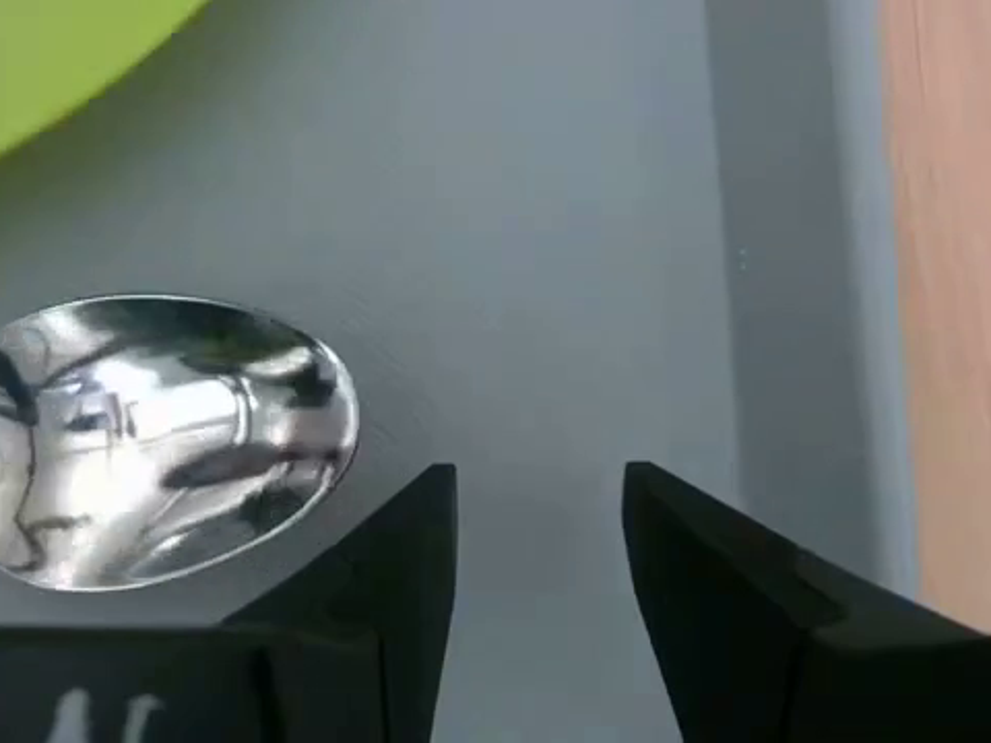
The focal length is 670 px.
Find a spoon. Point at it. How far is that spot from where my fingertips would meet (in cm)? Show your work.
Where the fingertips would meet: pixel (537, 488), depth ≈ 10.9 cm
Spoon: pixel (147, 438), depth ≈ 9.9 cm
Forward = object depth − fingertip depth = 9.9 − 10.9 = -1.0 cm
Right of the fingertips ≈ -5.9 cm
Down from the fingertips ≈ -0.9 cm
Distance = √(forward² + right² + down²) = √((-1.0)² + (-5.9)² + (-0.9)²) = 6.1 cm
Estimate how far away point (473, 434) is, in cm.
12.2
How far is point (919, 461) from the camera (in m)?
0.153
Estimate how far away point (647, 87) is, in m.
0.132
